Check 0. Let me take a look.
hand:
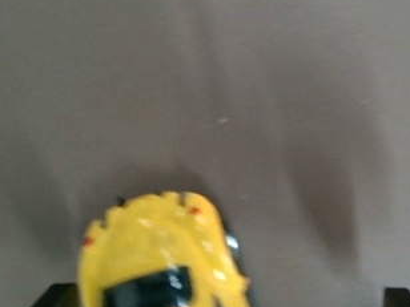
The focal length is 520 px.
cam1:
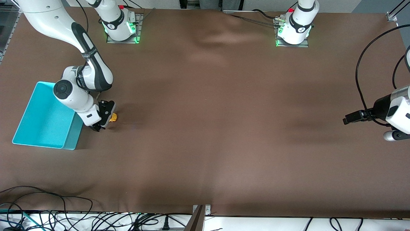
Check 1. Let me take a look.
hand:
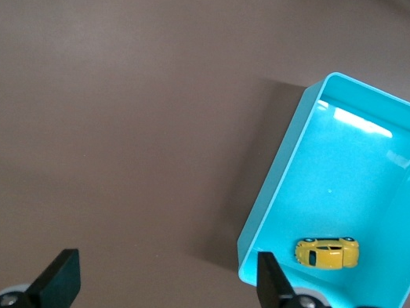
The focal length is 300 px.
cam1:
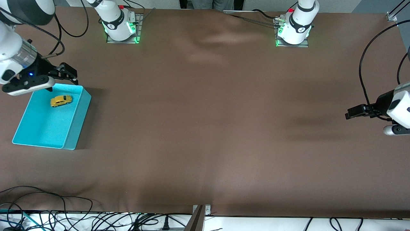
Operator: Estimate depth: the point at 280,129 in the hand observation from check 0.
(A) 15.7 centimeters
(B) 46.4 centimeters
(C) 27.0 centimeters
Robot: A
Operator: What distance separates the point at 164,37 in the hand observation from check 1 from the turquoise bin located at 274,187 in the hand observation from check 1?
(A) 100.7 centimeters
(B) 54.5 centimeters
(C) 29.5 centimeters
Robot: C
